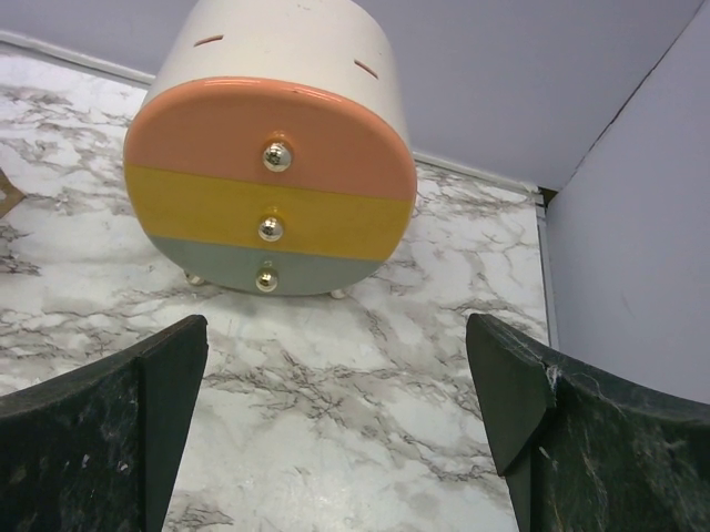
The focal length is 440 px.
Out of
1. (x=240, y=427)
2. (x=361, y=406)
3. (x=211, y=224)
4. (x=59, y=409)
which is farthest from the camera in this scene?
(x=361, y=406)

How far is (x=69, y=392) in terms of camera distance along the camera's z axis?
0.08 m

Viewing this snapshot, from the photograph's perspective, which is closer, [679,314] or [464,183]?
[679,314]

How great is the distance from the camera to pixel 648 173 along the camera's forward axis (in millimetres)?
494

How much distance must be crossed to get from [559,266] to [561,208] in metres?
0.10

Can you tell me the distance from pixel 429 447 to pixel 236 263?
0.25 m

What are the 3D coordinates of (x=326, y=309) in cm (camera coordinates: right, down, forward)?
(-3.3, 4.6, 47.8)

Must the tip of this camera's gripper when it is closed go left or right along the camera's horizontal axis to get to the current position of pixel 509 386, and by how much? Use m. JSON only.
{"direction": "right", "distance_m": 0.045}

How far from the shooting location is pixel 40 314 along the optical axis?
413 millimetres

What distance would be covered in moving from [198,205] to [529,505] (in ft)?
1.03

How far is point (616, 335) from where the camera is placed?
47.4 cm

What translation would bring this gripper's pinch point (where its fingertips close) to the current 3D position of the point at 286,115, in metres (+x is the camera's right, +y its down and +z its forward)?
(-0.039, -0.118, 0.135)

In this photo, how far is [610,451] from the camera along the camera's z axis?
6.8 centimetres

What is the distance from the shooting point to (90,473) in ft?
0.27

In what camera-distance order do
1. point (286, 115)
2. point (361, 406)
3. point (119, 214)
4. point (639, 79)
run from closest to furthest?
point (286, 115) < point (361, 406) < point (119, 214) < point (639, 79)

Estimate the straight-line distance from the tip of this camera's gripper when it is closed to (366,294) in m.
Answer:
0.35

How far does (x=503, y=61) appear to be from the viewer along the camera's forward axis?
0.56 meters

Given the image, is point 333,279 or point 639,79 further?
point 639,79

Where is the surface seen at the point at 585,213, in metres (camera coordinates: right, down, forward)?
(0.315, -0.076, 0.599)

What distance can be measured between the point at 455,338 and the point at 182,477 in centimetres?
30.2

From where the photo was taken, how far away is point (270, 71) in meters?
0.28

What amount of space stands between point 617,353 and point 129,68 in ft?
2.49

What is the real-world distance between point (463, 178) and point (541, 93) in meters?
0.15

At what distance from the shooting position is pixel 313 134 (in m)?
0.29

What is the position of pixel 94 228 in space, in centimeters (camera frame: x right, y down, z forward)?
(-29.0, -4.3, 47.9)

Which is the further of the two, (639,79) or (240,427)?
(639,79)

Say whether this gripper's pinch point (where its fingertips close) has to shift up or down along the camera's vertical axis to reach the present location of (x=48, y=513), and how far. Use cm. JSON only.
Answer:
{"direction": "down", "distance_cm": 2.2}
